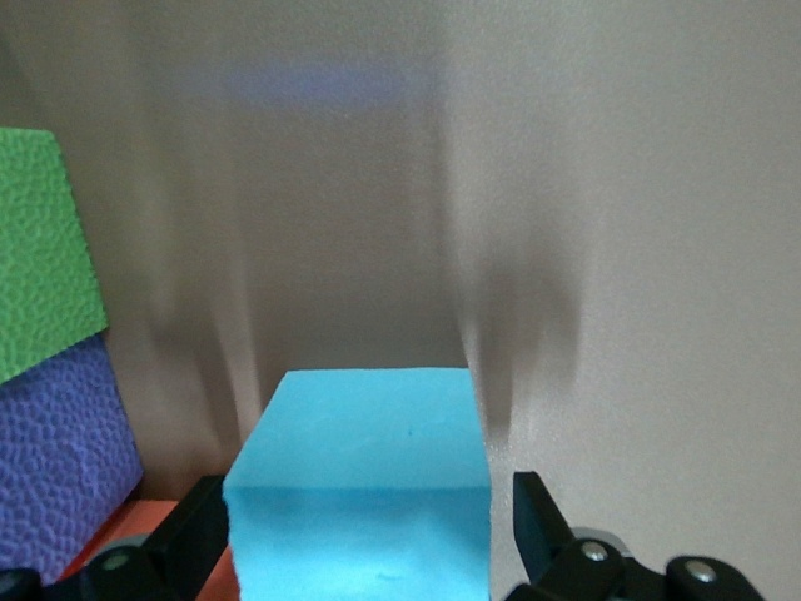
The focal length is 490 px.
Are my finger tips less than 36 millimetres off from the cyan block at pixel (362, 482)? no
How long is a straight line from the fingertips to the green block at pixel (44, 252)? ~0.120 metres
